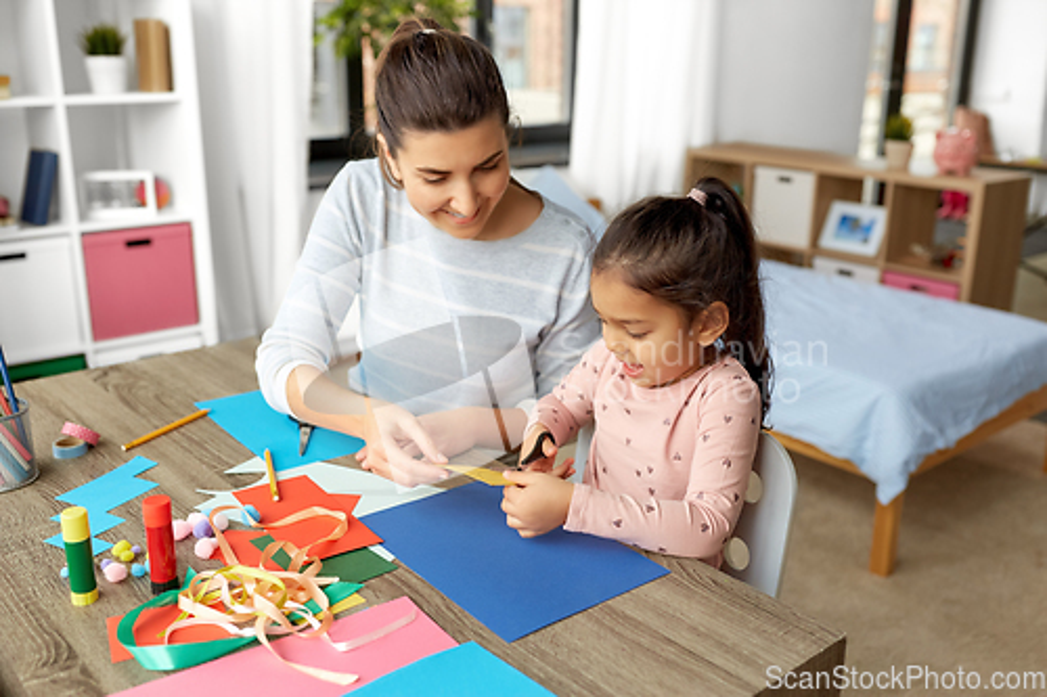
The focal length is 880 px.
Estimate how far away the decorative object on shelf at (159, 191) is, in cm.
253.7
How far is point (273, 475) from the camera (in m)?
1.028
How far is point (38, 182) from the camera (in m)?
2.306
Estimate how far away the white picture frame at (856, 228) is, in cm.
353.3
